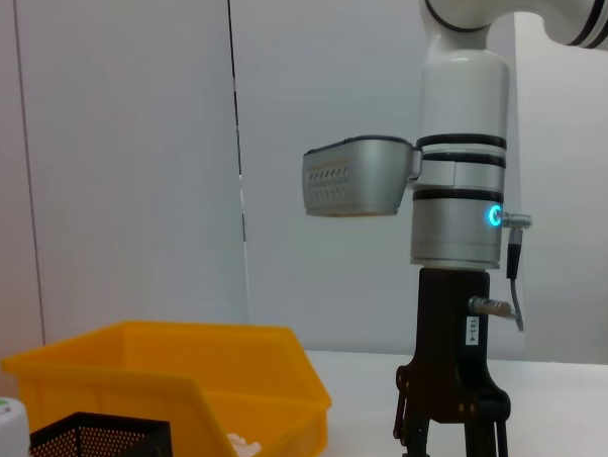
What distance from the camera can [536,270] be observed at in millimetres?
2164

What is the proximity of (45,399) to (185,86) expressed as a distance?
455mm

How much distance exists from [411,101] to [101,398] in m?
0.56

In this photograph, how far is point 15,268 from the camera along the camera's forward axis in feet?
1.80

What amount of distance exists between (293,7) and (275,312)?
435mm

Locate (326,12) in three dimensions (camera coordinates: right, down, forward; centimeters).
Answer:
(3.1, -29.4, 84.6)

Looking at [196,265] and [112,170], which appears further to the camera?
[196,265]

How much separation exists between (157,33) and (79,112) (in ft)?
0.57

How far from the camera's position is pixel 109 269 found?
656mm

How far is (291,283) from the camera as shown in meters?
0.90

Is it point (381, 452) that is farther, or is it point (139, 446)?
point (381, 452)

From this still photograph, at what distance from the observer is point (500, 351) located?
0.81m

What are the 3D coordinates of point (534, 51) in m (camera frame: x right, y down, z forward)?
(0.774, -0.596, 2.102)

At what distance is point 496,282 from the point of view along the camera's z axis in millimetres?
815

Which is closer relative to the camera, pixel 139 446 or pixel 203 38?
pixel 139 446

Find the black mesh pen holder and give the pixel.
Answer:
[93, 447]

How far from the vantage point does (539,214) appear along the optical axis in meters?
2.15

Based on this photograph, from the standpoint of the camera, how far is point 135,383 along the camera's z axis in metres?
0.41
